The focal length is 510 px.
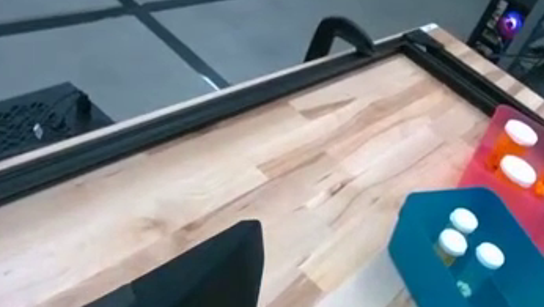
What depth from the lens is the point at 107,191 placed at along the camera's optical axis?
1.596ft

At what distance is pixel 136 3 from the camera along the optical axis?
2.363 metres

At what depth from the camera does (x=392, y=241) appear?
0.501 metres

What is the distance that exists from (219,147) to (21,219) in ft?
0.641

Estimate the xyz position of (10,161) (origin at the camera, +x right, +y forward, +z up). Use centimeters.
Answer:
(-21.8, 47.4, -0.7)

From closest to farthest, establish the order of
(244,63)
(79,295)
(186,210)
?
(79,295)
(186,210)
(244,63)

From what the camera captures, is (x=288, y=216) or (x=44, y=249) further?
(x=288, y=216)

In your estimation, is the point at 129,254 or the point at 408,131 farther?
the point at 408,131

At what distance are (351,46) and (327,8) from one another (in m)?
2.194

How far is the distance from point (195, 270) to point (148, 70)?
2.044 m

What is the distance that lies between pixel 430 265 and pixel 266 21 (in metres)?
2.273

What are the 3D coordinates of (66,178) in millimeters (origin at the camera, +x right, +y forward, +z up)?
(-177, 486, -22)

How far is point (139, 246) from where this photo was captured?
1.490 ft

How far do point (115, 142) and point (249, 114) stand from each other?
16.1 centimetres

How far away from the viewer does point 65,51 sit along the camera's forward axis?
200.8cm

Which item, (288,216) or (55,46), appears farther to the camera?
(55,46)

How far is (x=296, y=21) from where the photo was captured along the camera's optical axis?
8.775 feet

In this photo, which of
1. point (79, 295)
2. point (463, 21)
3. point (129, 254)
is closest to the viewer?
point (79, 295)

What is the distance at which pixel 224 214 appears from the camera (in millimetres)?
501

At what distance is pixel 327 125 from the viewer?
646 mm

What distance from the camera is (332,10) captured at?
9.497ft

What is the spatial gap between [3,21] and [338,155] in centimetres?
183.0

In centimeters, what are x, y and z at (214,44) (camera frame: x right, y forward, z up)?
(-24.0, 230.6, 47.6)
